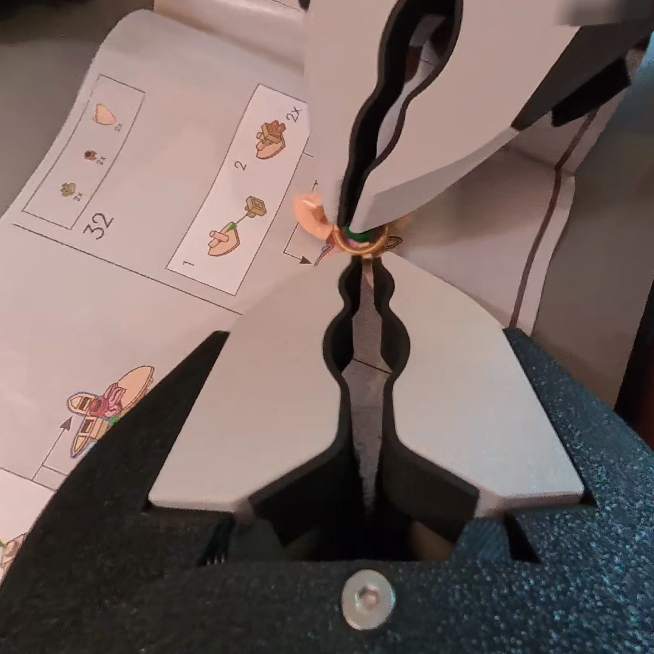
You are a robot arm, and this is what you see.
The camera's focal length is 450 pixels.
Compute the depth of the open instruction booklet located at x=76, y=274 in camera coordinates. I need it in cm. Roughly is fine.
15 cm
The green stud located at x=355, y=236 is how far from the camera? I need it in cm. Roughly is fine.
14 cm
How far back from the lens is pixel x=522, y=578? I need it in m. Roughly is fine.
0.05 m
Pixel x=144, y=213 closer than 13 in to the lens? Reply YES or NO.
YES
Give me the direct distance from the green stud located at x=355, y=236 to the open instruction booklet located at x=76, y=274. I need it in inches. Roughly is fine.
4 in
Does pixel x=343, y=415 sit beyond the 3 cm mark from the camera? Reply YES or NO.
YES
